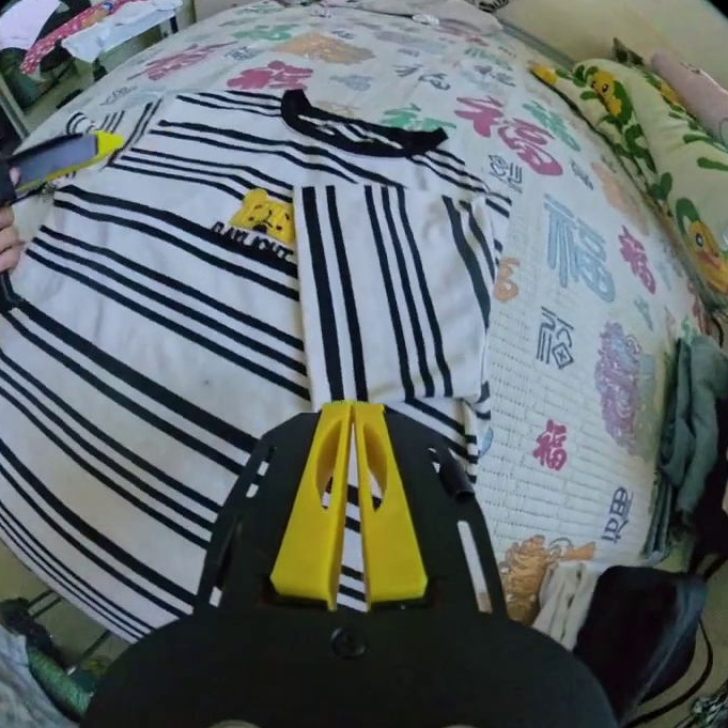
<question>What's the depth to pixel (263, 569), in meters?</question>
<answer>0.054 meters</answer>
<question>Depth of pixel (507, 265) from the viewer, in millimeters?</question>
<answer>258 millimeters</answer>
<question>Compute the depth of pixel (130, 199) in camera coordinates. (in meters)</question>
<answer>0.204 meters</answer>
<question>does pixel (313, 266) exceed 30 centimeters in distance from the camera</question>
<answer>No</answer>
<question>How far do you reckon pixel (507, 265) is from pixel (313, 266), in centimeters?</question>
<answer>17.4 centimeters</answer>
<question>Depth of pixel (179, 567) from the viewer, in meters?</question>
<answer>0.149 meters</answer>
